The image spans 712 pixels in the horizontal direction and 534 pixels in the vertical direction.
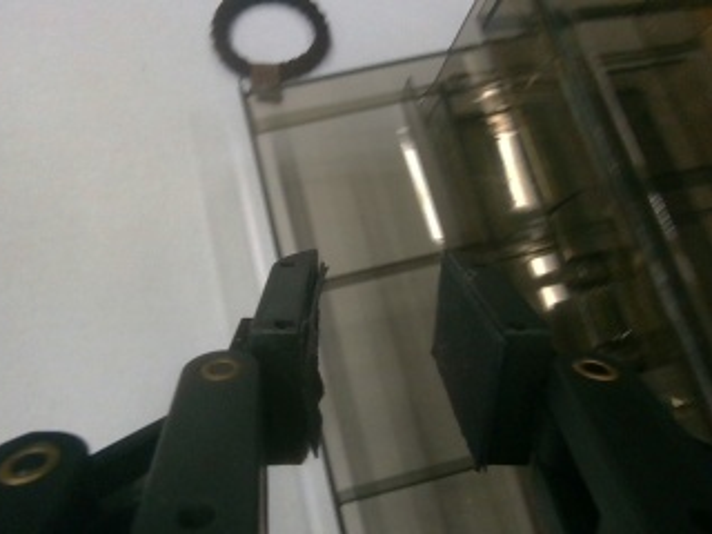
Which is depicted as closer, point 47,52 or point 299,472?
point 299,472

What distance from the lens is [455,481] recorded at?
0.665 feet

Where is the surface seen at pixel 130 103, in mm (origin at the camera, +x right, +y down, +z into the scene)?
(-108, -78, 224)

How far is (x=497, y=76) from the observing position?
0.18m

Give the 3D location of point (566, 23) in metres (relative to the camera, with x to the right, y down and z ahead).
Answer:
(0.062, -0.072, 0.146)

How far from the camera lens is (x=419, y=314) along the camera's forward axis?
0.22m

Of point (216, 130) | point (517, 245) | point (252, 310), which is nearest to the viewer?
point (517, 245)

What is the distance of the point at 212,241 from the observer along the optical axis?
21.3cm

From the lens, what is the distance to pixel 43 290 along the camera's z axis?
0.19 metres

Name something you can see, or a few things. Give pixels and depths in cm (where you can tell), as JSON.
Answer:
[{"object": "ring", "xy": [270, 34]}, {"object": "open drawer", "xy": [361, 223], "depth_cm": 22.7}]

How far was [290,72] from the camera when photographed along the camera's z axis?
0.24 meters

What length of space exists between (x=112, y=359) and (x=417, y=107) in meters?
0.18

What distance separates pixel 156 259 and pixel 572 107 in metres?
0.17

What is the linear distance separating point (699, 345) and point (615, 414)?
0.266 feet

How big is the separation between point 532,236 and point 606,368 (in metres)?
0.11

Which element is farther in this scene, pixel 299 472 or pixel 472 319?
pixel 299 472

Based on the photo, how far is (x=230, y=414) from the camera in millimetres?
61

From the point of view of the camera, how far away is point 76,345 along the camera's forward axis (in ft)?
0.63
